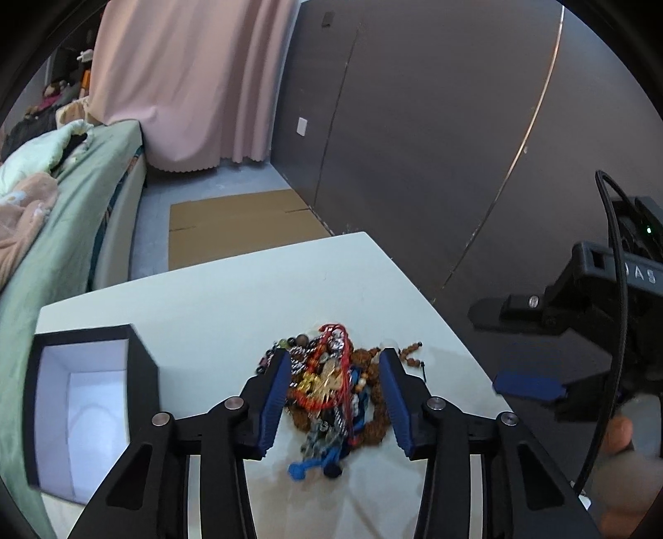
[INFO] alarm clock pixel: no alarm clock visible
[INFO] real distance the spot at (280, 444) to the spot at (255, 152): 160.2 centimetres
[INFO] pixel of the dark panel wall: (435, 145)
